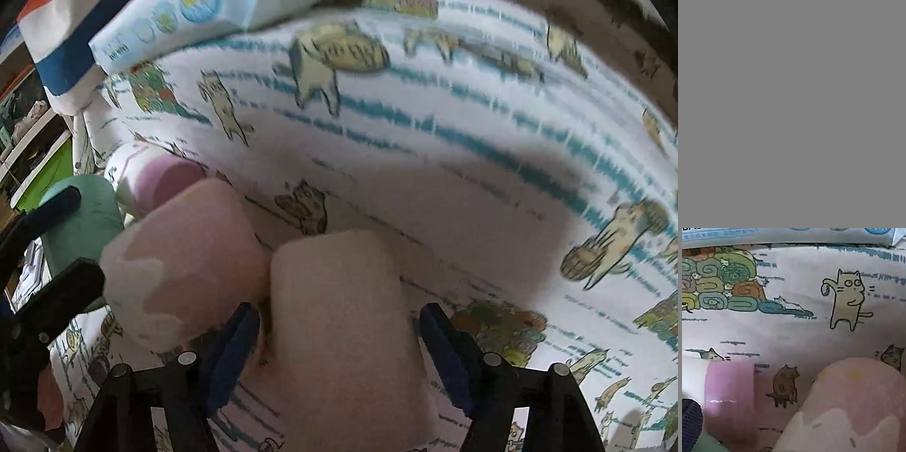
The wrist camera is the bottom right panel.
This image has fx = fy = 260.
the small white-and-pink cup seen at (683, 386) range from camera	7 inches
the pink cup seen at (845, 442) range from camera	5 inches
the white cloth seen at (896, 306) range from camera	7 inches
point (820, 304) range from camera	7 inches
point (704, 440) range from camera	5 inches
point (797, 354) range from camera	9 inches
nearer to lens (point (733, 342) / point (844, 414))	point (844, 414)
